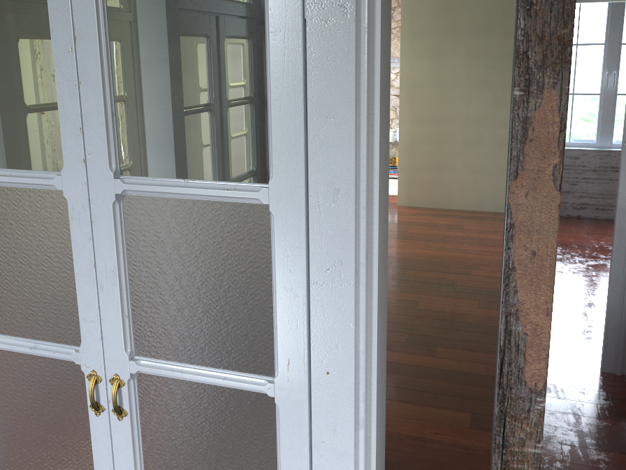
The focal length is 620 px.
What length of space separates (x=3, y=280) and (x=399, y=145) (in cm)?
640

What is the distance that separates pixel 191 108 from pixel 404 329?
11.0ft

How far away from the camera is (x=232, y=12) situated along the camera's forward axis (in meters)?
1.18

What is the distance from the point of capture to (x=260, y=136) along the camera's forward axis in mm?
1232

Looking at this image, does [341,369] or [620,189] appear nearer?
[341,369]

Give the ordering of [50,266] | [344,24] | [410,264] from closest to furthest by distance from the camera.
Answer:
[344,24], [50,266], [410,264]

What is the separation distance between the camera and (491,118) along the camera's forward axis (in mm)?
7132

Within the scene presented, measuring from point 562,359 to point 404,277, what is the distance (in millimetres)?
1671

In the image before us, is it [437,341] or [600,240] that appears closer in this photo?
[437,341]

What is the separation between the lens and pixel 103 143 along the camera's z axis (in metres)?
1.34

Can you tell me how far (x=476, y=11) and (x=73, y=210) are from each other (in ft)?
21.2

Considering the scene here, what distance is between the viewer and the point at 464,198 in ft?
24.6

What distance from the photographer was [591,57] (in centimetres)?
675

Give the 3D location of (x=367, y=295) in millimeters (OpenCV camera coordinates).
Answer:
(109, 120, 1249)

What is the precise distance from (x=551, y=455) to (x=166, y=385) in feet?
7.35

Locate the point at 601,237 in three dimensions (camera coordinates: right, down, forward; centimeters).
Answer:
(298, 2, 637)

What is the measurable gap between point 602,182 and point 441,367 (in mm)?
4227

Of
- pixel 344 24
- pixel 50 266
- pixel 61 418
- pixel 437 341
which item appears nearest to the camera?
pixel 344 24

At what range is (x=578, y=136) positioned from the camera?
7.02 metres

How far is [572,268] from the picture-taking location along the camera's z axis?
5.49m

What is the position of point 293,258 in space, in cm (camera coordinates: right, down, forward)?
(-4, 5, 127)

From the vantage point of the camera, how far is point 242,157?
1.26 meters

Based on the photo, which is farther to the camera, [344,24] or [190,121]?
[190,121]
